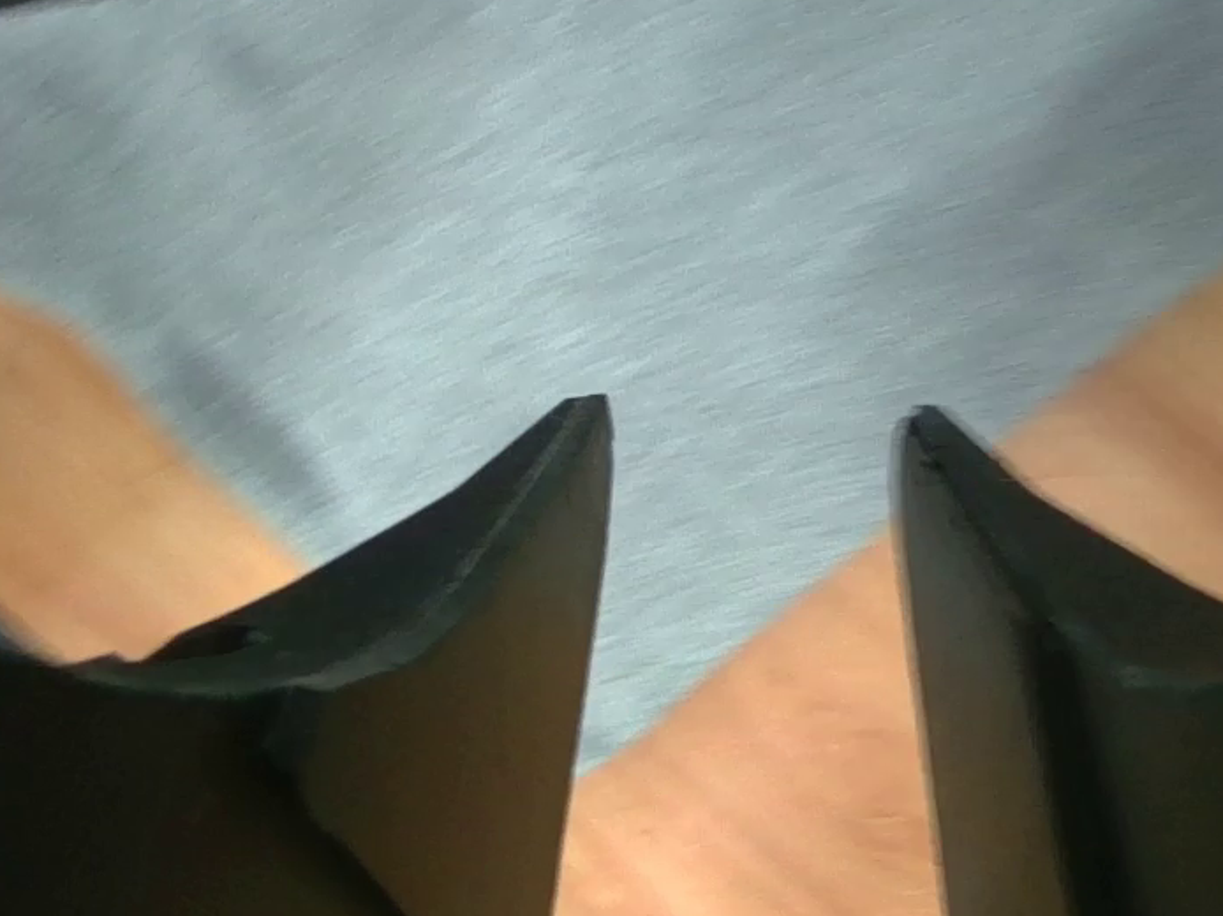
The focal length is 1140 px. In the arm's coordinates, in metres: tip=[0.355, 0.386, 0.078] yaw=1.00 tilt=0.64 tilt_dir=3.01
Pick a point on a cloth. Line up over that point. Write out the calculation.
Cloth: at (802, 13)
Where the gripper would land: (851, 291)
Error right in the picture ≈ -0.009 m
Error up in the picture ≈ 0.049 m
Picture right, in the arm's axes = (cos(yaw), sin(yaw)) = (cos(1.00), sin(1.00)) = (0.540, 0.841)
Picture up, in the arm's axes = (-sin(yaw), cos(yaw)) = (-0.841, 0.540)
Move = error right × picture right + error up × picture up = -0.009 × (0.540, 0.841) + 0.049 × (-0.841, 0.540) = (-0.046, 0.019) m
New position = tip + move = (0.355, 0.386) + (-0.046, 0.019) = (0.309, 0.405) m
Distance to move = √((-0.046)² + 0.019²) = 0.050 m
Lined up already (within 0.02 m)? 0.050 ≥ 0.02, so no
